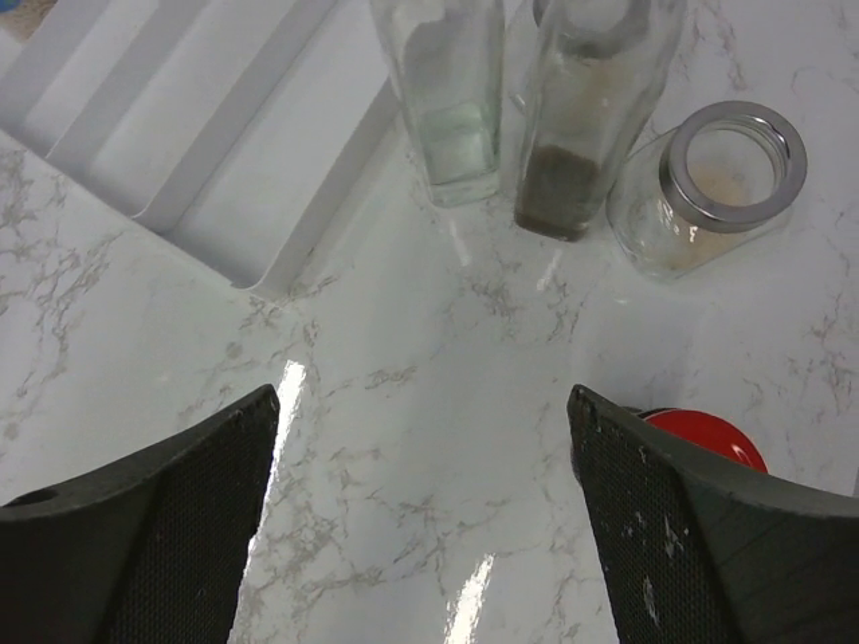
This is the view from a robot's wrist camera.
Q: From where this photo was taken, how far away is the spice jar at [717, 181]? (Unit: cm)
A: about 27.4 cm
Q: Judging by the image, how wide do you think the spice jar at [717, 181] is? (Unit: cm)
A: about 7.2 cm
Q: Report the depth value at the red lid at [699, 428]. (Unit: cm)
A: about 22.5 cm
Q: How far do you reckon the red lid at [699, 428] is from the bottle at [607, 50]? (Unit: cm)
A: about 15.9 cm
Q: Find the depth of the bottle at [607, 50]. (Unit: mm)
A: about 193 mm
